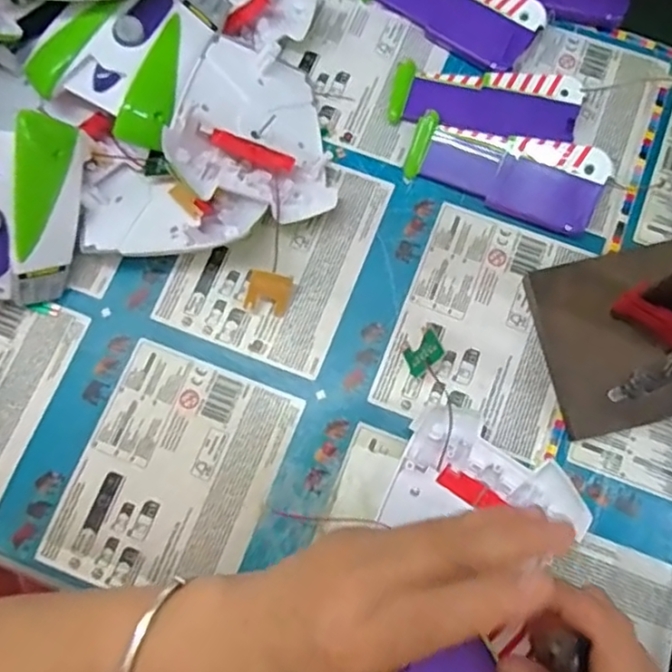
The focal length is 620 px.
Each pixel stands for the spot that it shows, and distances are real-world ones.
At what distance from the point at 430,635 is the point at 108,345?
0.26m

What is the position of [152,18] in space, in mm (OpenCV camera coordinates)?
(-107, -188, 365)

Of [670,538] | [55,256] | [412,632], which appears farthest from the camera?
[55,256]

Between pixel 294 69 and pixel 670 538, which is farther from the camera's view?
pixel 294 69

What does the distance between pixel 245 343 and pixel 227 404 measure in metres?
0.04

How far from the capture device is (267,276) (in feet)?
1.22

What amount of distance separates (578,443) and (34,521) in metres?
0.31

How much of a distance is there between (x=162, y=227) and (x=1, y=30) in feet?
0.49

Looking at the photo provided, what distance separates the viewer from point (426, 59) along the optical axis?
400mm

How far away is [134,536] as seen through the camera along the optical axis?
1.196 ft

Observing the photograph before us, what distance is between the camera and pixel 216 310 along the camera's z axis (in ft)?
1.26

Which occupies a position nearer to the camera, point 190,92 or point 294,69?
point 190,92

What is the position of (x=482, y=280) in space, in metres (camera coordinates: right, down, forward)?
(0.091, -0.034, 0.371)

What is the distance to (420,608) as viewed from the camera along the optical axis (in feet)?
0.73

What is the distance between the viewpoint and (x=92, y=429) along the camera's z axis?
380 mm

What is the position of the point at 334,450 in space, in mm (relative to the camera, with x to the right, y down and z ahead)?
(0, 66, 362)

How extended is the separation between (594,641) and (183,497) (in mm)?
231

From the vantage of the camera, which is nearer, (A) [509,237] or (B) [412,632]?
(B) [412,632]

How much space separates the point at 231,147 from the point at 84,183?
0.10 m

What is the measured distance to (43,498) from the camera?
14.62 inches

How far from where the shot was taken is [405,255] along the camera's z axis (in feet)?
1.24

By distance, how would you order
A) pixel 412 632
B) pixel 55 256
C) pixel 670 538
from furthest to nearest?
pixel 55 256 → pixel 670 538 → pixel 412 632

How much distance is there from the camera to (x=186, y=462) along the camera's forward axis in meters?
0.37
